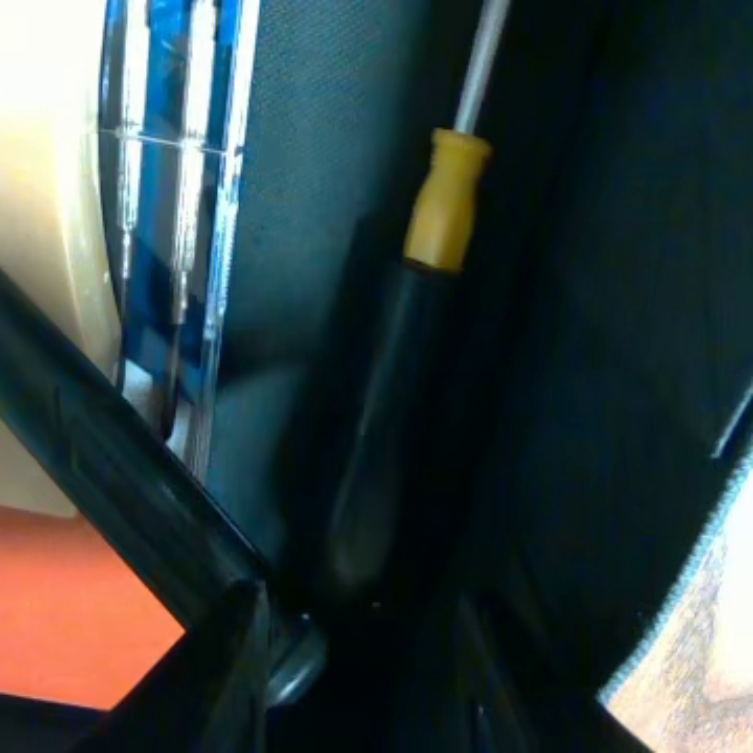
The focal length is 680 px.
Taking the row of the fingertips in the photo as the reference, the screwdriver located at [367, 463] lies above it.
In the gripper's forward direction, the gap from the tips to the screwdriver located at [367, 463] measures 1.5 in.
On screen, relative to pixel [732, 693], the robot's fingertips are higher.
